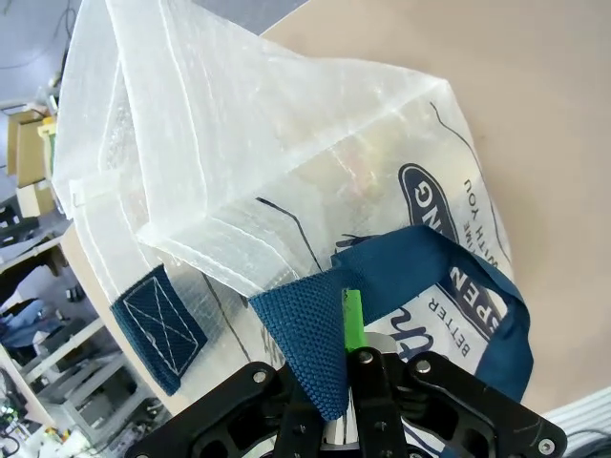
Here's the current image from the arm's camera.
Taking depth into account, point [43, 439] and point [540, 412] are 227.6 centimetres apart.
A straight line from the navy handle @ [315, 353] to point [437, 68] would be 29.9 centimetres long.
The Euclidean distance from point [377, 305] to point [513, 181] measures 24.7 centimetres.
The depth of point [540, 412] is 37.0 centimetres.
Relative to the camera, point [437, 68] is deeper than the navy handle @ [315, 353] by 19.4 centimetres.
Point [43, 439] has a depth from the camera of 131.3 centimetres.
